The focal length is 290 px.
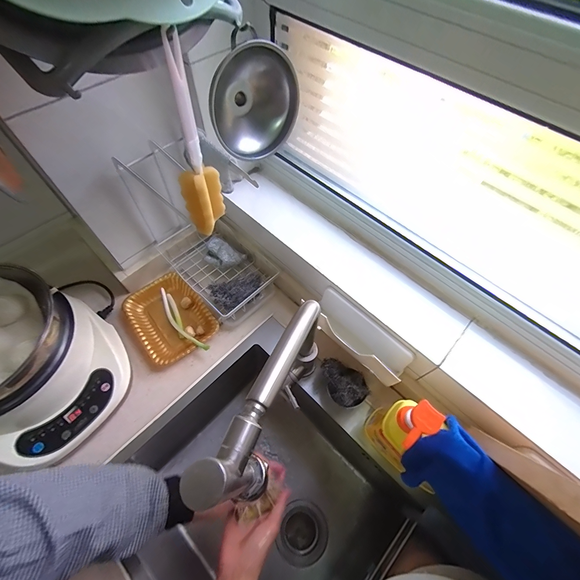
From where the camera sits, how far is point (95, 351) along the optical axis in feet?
1.76

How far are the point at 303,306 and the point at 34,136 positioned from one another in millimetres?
460

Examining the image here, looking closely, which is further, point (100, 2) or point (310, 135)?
point (310, 135)

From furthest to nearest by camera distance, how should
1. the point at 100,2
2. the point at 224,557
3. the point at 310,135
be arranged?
the point at 310,135 > the point at 224,557 > the point at 100,2

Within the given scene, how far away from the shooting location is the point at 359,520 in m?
0.63

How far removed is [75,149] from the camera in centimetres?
48.6

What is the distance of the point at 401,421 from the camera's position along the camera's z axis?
360 mm

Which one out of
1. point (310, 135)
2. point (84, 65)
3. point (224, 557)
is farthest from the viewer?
point (310, 135)

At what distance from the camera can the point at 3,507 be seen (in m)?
0.31

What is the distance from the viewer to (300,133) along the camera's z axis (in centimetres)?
75.2

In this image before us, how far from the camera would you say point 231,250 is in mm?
659

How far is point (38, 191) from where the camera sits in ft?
1.91

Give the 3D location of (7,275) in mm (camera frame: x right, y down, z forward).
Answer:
(-478, -25, 499)

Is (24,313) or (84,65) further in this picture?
(24,313)

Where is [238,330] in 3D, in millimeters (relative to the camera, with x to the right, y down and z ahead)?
(-108, 86, 621)

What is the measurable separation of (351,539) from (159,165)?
0.83m

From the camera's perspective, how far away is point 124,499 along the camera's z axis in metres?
0.37

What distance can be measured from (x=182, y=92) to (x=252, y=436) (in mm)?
313

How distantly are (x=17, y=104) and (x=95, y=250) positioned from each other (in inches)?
16.84

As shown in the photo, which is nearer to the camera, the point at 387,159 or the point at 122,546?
the point at 122,546

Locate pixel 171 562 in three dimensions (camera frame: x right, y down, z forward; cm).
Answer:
(-24.5, 56.6, 61.2)

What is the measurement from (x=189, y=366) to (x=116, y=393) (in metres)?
0.13

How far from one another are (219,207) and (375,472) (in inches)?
25.32
